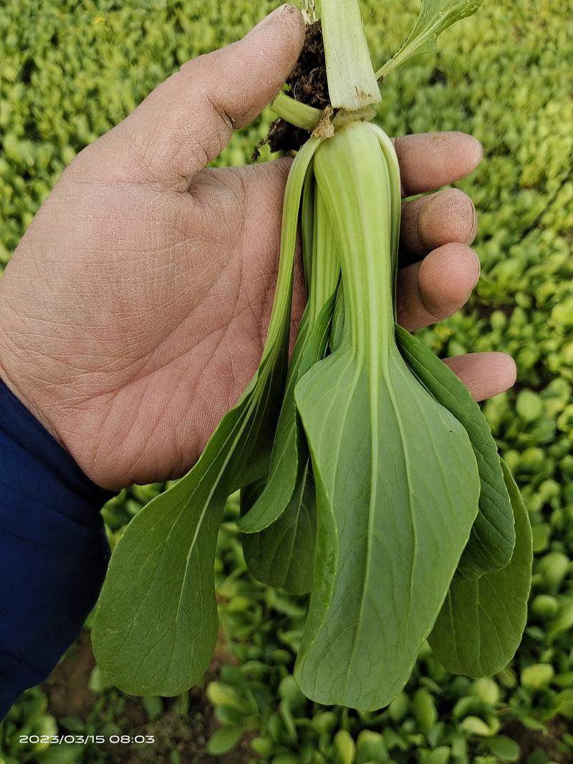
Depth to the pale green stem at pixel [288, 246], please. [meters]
0.341 m.
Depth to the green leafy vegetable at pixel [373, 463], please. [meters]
0.273 m.
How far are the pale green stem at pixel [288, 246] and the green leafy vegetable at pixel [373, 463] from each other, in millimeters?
106 mm.
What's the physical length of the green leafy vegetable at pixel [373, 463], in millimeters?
173 mm.
